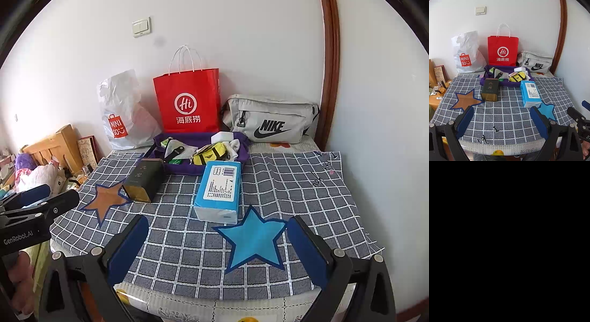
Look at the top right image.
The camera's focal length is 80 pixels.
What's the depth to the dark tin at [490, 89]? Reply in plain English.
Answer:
The dark tin at [490, 89] sits about 360 mm away.
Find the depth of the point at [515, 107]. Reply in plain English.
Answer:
Maybe 368 mm.
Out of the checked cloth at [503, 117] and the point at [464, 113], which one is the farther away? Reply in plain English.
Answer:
The checked cloth at [503, 117] is the farther one.
